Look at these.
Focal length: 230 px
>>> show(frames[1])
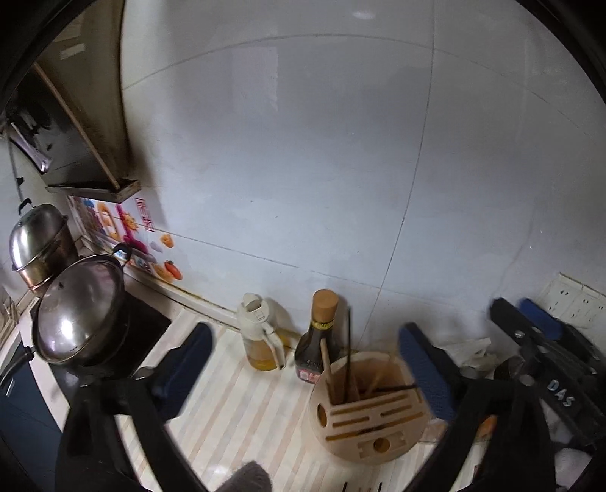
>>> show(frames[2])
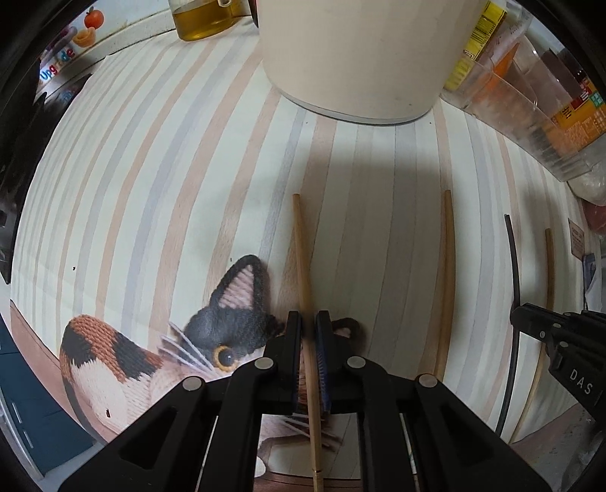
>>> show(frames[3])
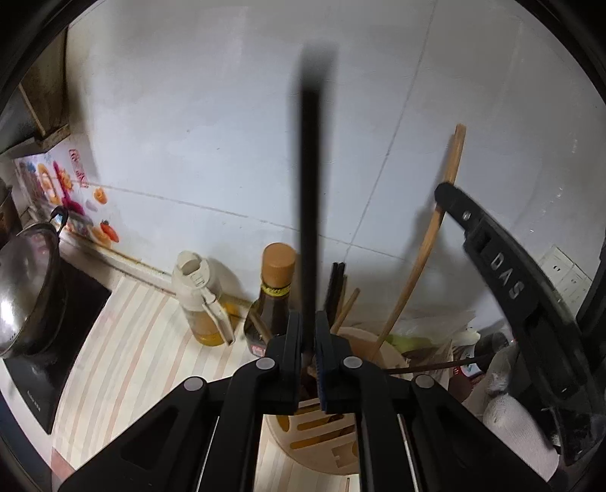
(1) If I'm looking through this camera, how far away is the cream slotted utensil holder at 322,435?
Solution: 14.4 centimeters.
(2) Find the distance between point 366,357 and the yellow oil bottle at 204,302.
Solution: 19.3 centimeters.
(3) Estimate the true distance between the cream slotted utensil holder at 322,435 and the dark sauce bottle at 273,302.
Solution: 14.3 centimeters.
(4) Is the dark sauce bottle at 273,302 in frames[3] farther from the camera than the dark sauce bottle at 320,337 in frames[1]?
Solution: No.
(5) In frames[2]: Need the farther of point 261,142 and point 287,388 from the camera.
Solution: Point 261,142.
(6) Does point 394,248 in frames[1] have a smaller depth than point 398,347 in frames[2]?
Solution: No.
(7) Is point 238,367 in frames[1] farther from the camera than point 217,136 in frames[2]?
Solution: Yes.
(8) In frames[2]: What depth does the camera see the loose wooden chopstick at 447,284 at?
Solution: 13.0 centimeters.
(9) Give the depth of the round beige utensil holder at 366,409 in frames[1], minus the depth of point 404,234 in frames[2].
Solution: 6.9 centimeters.
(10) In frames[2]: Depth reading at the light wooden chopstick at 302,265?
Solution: 12.9 centimeters.
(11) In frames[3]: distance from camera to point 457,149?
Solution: 13.2 centimeters.
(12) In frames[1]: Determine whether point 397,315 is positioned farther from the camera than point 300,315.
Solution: No.
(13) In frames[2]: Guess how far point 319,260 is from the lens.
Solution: 13.1 centimeters.
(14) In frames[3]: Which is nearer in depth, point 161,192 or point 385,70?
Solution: Point 385,70.
